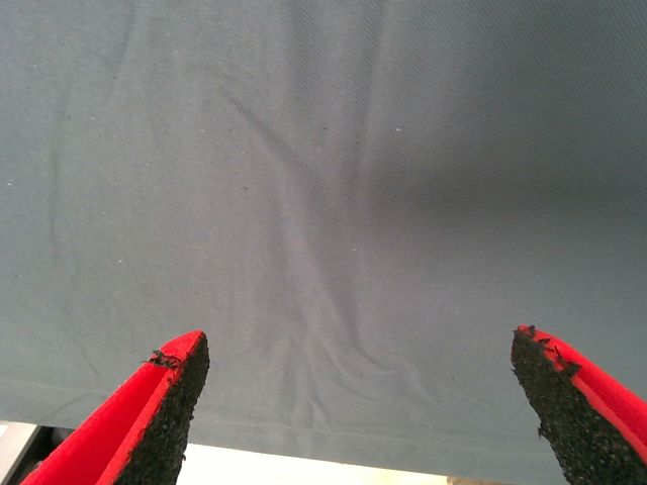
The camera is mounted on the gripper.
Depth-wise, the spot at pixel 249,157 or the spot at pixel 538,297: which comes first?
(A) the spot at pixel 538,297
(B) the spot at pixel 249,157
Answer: (B)
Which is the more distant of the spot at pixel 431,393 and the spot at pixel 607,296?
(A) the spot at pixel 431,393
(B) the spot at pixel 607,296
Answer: (A)
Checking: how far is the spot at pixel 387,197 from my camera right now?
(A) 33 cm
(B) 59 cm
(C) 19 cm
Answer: (C)
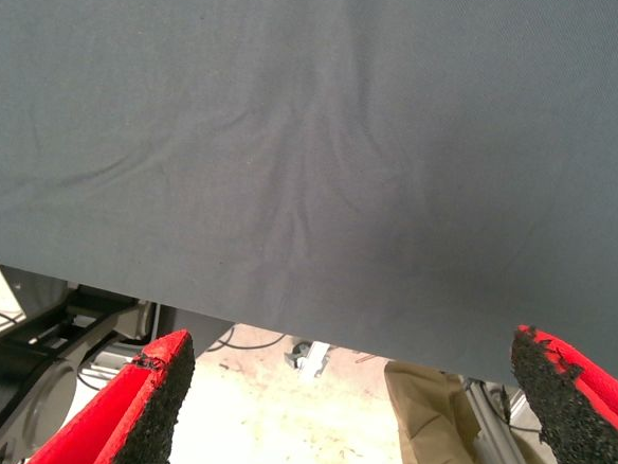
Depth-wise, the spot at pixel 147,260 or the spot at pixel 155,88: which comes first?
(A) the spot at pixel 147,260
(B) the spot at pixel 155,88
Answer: (B)
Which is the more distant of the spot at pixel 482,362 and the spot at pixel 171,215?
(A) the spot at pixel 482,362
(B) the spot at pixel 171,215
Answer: (A)
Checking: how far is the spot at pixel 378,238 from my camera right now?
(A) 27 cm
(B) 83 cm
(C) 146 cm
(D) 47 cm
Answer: (A)
